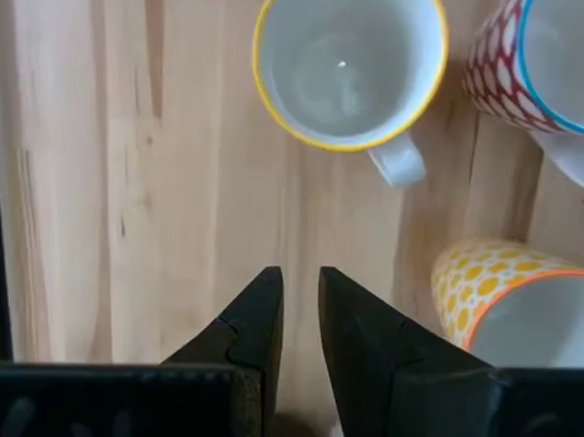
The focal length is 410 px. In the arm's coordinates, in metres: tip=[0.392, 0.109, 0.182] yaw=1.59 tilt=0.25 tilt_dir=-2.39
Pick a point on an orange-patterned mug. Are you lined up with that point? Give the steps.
Orange-patterned mug: at (531, 311)
Spot straight below the gripper: (328, 200)
Error right in the image ≈ 0.140 m
Error up in the image ≈ -0.073 m
Image right, in the arm's axes = (cos(yaw), sin(yaw)) = (cos(1.59), sin(1.59)) = (-0.019, 1.000)
Image up, in the arm's axes = (-sin(yaw), cos(yaw)) = (-1.000, -0.019)
Move = error right × image right + error up × image up = 0.140 × (-0.019, 1.000) + (-0.073) × (-1.000, -0.019) = (0.070, 0.141) m
New position = tip + move = (0.392, 0.109) + (0.070, 0.141) = (0.462, 0.250) m
Distance to move = √(0.070² + 0.141²) = 0.157 m
Lined up (within 0.02 m)? 0.157 ≥ 0.02, so no
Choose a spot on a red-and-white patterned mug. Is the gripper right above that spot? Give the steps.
Red-and-white patterned mug: at (564, 75)
Spot straight below the gripper: (328, 200)
Error right in the image ≈ 0.141 m
Error up in the image ≈ 0.080 m
Image right, in the arm's axes = (cos(yaw), sin(yaw)) = (cos(1.59), sin(1.59)) = (-0.019, 1.000)
Image up, in the arm's axes = (-sin(yaw), cos(yaw)) = (-1.000, -0.019)
Move = error right × image right + error up × image up = 0.141 × (-0.019, 1.000) + 0.080 × (-1.000, -0.019) = (-0.083, 0.139) m
New position = tip + move = (0.392, 0.109) + (-0.083, 0.139) = (0.309, 0.248) m
Distance to move = √((-0.083)² + 0.139²) = 0.162 m
Lined up (within 0.02 m)? 0.162 ≥ 0.02, so no
